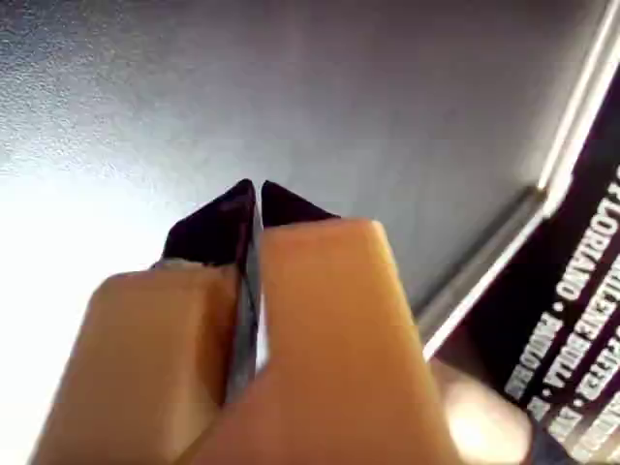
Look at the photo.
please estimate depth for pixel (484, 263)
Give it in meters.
Pixel (484, 263) sits about 0.506 m away.

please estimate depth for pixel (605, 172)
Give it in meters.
Pixel (605, 172) sits about 0.575 m away.

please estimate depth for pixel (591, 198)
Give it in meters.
Pixel (591, 198) sits about 0.602 m away.

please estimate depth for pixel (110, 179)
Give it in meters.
Pixel (110, 179) sits about 0.211 m away.

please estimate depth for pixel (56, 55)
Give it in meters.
Pixel (56, 55) sits about 0.173 m away.

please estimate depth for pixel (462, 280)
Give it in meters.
Pixel (462, 280) sits about 0.497 m away.

